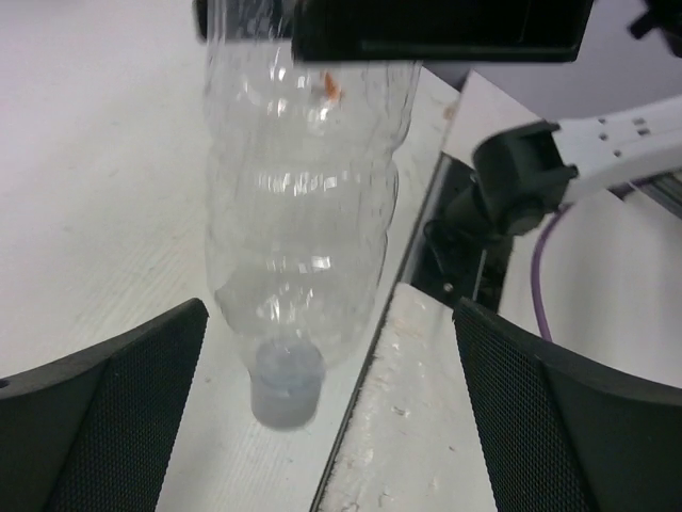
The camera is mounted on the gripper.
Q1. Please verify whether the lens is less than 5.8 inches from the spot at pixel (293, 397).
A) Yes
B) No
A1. B

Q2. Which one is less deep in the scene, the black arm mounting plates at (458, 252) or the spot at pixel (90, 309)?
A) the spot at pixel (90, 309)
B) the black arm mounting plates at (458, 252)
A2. A

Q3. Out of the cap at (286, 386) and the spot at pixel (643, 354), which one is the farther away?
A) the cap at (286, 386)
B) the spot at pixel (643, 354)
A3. B

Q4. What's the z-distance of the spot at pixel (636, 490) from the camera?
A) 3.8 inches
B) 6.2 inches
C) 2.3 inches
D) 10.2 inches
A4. C

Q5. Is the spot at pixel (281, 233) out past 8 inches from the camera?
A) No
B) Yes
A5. B

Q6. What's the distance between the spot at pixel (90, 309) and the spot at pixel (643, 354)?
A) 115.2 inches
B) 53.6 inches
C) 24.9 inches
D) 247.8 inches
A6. C

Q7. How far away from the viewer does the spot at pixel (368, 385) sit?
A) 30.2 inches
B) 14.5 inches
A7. B

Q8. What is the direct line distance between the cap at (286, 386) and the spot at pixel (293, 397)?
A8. 0.4 inches

